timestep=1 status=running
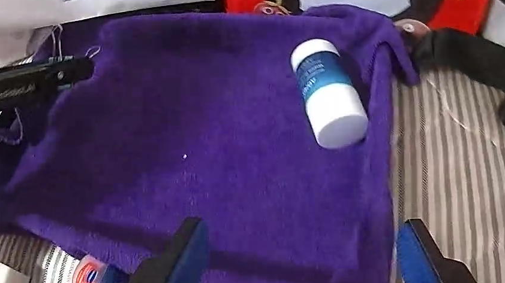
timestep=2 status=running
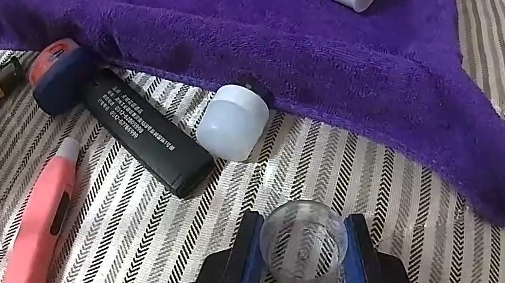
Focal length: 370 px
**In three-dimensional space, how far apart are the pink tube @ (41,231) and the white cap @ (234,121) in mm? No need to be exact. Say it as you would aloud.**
eighty-seven millimetres

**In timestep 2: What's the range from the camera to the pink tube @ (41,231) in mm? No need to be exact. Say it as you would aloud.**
one hundred eight millimetres

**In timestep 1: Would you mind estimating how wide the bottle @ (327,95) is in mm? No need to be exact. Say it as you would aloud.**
thirty-four millimetres

